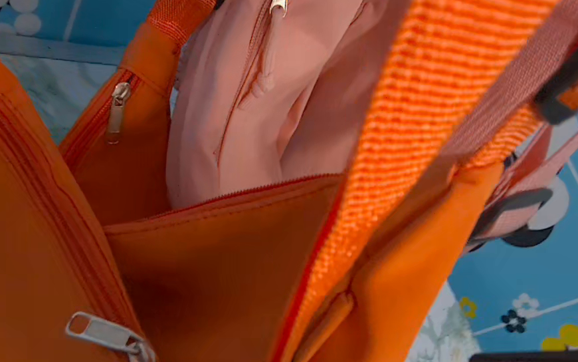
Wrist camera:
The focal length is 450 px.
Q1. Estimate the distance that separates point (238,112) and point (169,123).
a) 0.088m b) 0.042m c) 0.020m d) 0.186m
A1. b

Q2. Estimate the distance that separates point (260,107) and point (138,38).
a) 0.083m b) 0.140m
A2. a

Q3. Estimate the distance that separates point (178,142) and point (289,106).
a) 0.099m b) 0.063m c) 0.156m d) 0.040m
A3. a

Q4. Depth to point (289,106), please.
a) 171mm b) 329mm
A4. b

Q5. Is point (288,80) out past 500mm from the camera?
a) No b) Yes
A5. a

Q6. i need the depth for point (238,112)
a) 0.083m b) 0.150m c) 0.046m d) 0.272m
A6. d

